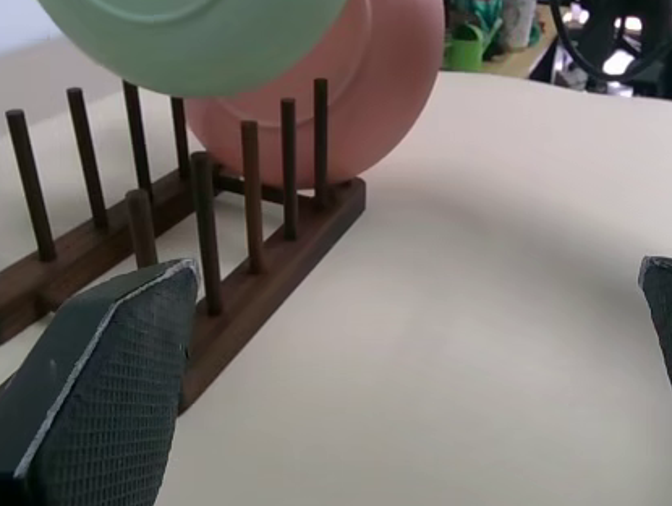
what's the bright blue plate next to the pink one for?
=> the plate next to the pink one is light green, not bright blue.
What's the depth of the rack at (149,240) in this frame in m? Leave out the unit.
=> 0.239
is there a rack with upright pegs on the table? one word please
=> yes
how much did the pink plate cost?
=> i can't tell what the pink plate cost from a photo.
